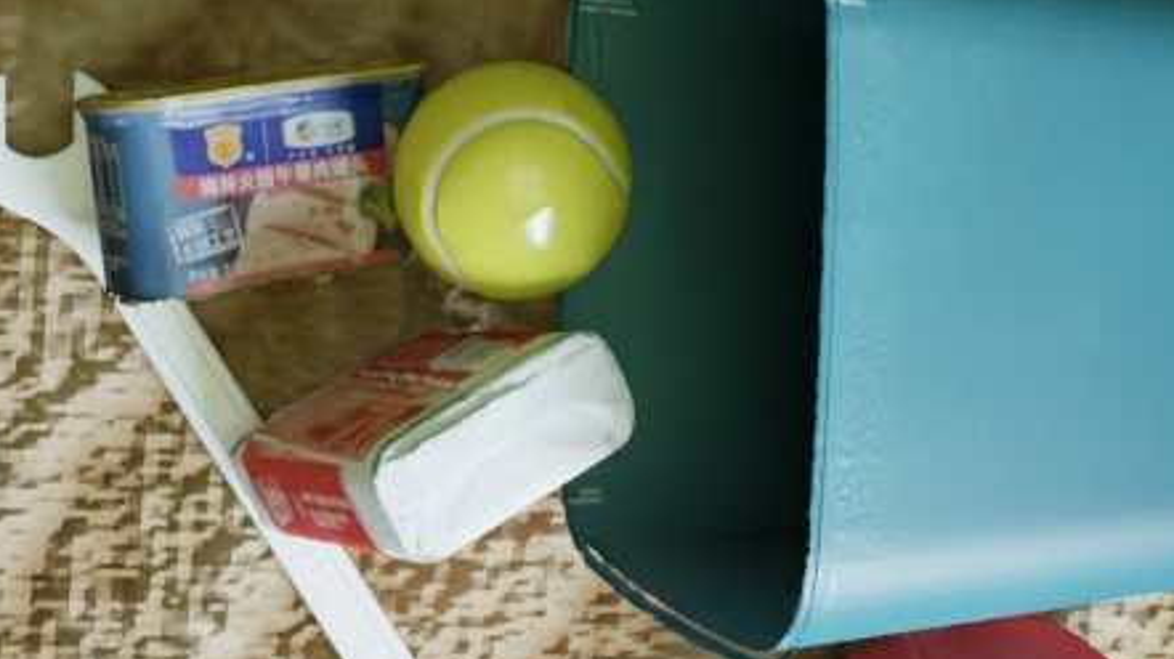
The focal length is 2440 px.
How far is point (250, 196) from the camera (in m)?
0.665
